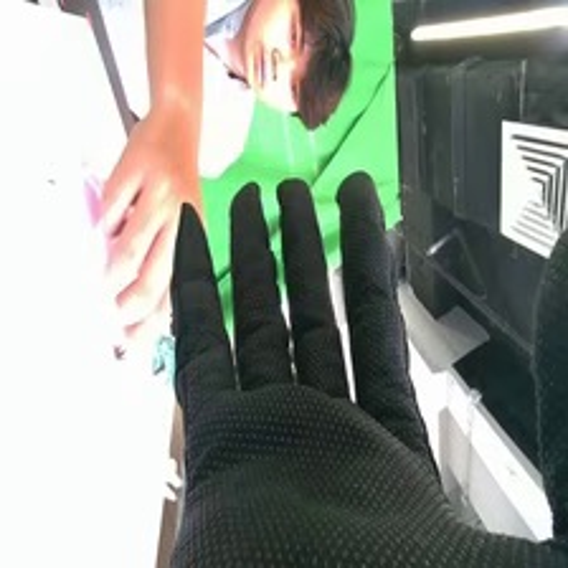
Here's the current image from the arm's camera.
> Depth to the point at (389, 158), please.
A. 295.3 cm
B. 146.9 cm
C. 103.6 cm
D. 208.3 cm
B
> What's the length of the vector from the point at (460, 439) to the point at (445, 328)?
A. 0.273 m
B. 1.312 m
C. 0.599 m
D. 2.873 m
C
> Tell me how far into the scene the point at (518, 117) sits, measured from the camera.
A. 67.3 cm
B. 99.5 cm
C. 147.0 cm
C
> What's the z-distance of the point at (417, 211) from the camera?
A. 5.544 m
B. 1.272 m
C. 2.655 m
C
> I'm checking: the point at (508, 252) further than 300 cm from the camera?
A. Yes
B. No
B
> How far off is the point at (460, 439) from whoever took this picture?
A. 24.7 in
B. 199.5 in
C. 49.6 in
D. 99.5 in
D
